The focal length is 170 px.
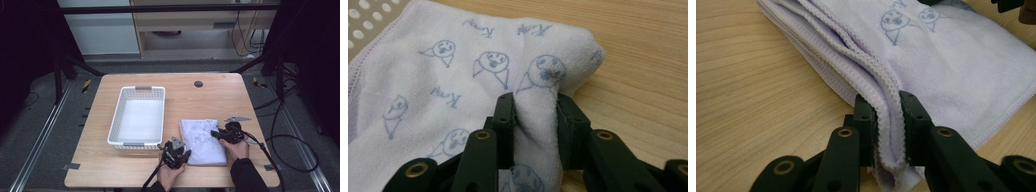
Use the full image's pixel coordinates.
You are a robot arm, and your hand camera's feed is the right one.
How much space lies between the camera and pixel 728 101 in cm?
10.7

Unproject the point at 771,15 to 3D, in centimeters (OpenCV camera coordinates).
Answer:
(-7.5, -6.4, 13.7)

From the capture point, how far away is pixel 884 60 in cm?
10.0

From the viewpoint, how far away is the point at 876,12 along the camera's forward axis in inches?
4.79

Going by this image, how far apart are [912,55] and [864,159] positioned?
7.0 cm

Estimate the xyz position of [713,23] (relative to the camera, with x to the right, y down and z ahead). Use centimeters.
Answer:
(-11.6, -5.6, 13.2)

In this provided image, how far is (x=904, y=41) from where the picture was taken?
4.34 inches

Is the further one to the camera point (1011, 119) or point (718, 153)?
point (1011, 119)

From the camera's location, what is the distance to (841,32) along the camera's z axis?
0.309ft

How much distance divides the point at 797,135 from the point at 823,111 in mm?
22

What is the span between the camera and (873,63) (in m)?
0.090

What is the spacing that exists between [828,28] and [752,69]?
65mm

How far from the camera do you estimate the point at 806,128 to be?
10.7 centimetres

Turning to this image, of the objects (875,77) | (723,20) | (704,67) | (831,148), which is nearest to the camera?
(831,148)

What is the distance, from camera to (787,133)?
0.341 feet

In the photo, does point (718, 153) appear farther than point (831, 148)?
Yes

